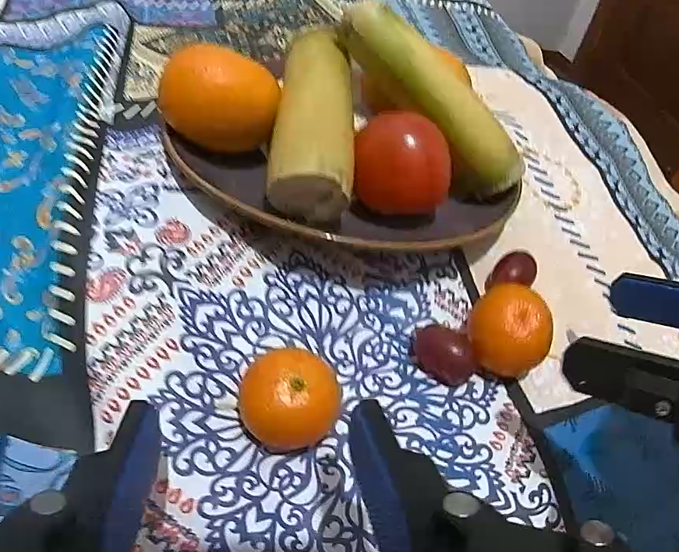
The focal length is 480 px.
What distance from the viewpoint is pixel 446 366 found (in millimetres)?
182

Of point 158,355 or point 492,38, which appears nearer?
point 158,355

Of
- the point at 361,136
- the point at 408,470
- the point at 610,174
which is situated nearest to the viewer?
the point at 408,470

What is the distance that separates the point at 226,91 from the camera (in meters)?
0.199

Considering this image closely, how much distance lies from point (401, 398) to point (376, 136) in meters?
0.107

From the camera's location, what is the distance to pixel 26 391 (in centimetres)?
14.1

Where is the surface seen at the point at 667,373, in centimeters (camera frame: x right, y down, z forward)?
(9.8, 2.7, 11.4)

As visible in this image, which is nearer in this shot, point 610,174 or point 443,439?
point 443,439

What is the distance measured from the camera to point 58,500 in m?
0.068

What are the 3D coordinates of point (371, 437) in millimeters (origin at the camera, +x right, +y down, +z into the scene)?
(8, 35, 100)

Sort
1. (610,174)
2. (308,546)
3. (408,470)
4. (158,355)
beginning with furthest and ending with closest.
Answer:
(610,174) → (158,355) → (308,546) → (408,470)

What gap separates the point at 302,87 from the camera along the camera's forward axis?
7.81 inches

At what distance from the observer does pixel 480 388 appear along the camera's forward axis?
0.617ft

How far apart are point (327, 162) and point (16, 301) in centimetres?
13.7

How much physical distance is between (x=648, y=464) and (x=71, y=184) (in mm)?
299

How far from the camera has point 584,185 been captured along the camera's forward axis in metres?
0.303

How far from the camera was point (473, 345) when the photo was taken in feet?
0.611

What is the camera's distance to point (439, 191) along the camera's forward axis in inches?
7.97

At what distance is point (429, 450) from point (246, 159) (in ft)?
0.518

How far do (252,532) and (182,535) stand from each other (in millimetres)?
22

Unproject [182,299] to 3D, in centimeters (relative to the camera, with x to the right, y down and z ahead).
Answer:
(-5.9, 0.9, 17.5)

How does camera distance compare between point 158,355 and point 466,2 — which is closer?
point 158,355

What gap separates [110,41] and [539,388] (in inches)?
12.78
